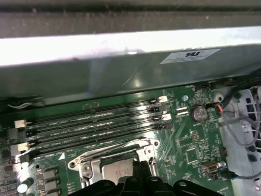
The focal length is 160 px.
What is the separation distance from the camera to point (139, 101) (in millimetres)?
191

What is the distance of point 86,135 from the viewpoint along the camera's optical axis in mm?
171

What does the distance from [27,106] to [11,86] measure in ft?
0.206

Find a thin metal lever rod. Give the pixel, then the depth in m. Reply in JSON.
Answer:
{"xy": [106, 150], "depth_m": 0.173}

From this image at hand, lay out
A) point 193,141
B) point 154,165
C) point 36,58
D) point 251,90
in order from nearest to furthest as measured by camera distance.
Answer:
point 36,58 → point 154,165 → point 193,141 → point 251,90

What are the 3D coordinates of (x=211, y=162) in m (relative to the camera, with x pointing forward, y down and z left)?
(0.200, 0.079, -0.102)

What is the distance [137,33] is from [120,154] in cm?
15.7

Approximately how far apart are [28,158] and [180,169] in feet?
0.533

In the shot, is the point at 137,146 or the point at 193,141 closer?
the point at 137,146

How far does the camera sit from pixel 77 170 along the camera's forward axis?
0.538ft

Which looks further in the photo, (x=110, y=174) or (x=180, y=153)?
(x=180, y=153)

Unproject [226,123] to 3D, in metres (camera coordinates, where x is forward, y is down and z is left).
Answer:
(0.233, 0.035, -0.140)

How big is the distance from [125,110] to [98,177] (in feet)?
0.245

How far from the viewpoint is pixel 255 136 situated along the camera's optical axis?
201 millimetres

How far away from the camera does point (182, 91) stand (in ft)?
0.687

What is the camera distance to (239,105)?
252mm

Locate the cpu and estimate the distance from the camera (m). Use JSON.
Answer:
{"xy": [116, 173], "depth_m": 0.167}

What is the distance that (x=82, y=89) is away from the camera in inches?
5.53

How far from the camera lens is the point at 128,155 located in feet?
0.575
